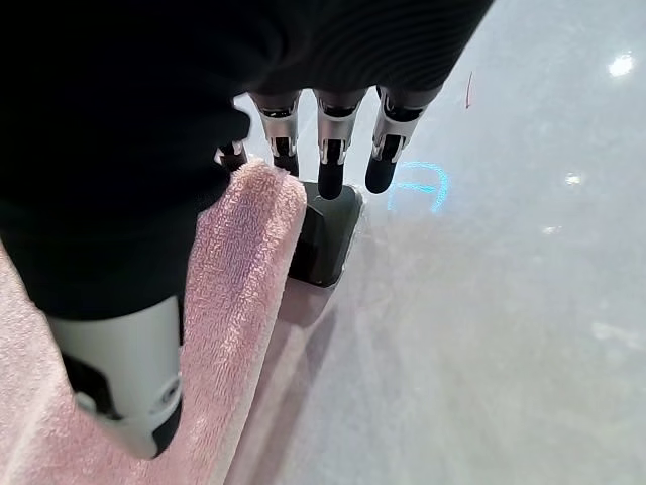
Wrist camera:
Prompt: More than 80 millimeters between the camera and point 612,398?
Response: yes

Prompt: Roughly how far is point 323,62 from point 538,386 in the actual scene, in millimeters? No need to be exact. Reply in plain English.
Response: Roughly 166 millimeters.

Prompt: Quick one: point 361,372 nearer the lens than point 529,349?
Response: no

